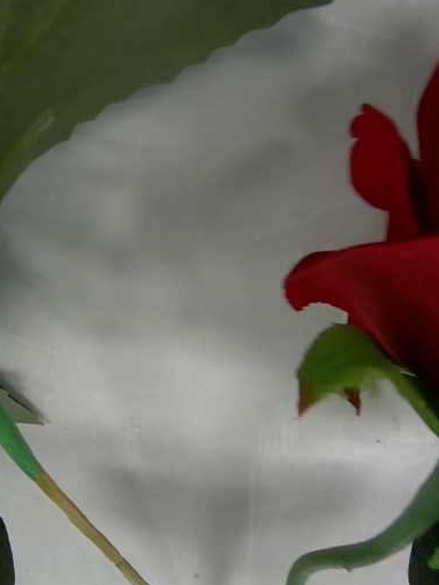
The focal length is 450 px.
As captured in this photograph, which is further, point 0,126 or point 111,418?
point 111,418

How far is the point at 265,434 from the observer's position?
11.9 cm

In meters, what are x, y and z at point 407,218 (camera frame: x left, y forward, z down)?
(-0.036, 0.090, -0.014)

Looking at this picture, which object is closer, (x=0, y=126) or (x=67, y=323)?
(x=0, y=126)

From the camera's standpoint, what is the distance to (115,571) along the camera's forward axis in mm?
150

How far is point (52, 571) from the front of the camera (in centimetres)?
15.3

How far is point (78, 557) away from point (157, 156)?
13.5 centimetres

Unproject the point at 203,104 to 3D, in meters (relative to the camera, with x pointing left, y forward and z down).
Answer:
(0.003, 0.088, -0.036)

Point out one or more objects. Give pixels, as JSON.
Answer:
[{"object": "red rose", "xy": [415, 283]}]

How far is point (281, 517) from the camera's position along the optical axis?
0.13m

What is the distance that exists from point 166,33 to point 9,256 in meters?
0.06

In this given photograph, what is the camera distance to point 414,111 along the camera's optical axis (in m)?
0.09

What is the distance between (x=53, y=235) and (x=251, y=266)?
0.04m

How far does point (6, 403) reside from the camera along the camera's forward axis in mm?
122

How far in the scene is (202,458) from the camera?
0.410ft

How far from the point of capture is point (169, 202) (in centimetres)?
9.7

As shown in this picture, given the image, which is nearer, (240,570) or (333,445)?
(333,445)
